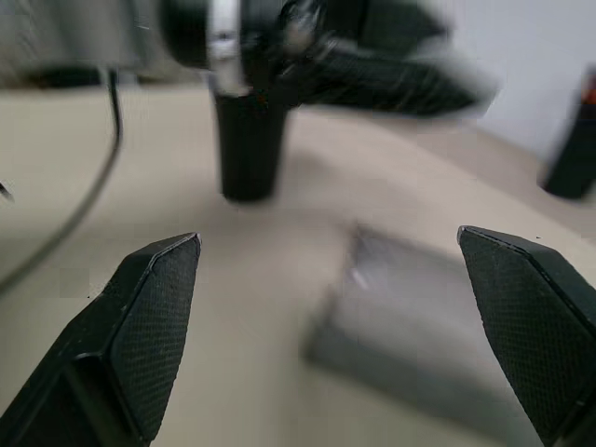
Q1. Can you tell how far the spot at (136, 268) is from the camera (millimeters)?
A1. Approximately 72mm.

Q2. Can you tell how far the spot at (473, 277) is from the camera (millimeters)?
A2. Approximately 95mm.

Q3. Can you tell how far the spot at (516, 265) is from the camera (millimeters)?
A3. Approximately 76mm.

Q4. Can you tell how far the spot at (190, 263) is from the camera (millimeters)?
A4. Approximately 94mm.

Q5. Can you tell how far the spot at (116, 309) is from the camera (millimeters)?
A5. Approximately 62mm.

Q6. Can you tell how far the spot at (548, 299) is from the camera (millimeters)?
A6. Approximately 66mm.

